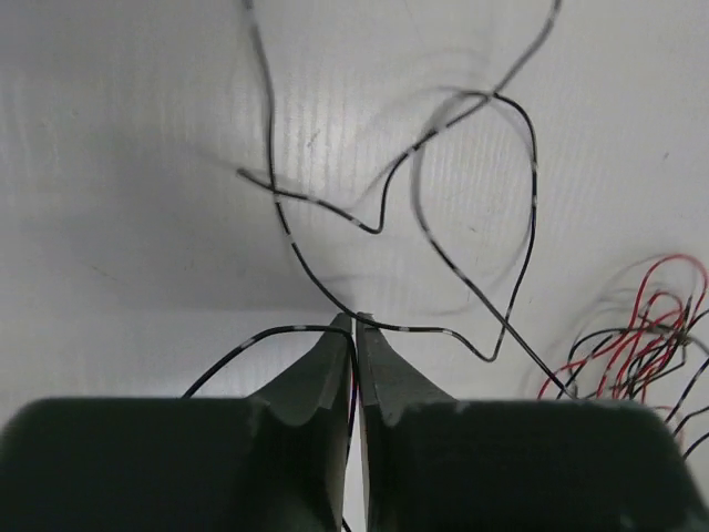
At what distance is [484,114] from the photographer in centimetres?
14.6

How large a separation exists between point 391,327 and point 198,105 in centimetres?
9.8

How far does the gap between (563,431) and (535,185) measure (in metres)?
0.151

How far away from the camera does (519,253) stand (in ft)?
0.556

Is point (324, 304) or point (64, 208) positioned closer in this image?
point (64, 208)

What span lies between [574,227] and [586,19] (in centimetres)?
7.6

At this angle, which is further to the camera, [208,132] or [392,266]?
[392,266]

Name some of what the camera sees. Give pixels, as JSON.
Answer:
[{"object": "black cable", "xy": [382, 216]}]

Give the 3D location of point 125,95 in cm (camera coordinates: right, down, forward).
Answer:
(-5.6, -4.7, 11.1)

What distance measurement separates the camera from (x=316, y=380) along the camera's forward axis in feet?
0.286

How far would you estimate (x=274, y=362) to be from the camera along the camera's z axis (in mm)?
152

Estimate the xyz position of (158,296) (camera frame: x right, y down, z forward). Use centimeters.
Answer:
(-5.6, 0.6, 13.2)

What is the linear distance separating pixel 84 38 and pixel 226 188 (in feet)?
0.159

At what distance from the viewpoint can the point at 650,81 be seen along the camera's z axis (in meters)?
0.164

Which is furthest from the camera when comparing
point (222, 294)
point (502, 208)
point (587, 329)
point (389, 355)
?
point (587, 329)

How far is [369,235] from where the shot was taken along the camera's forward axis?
0.482 feet

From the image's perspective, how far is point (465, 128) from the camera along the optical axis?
14.5 cm

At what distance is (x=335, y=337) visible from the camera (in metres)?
0.115
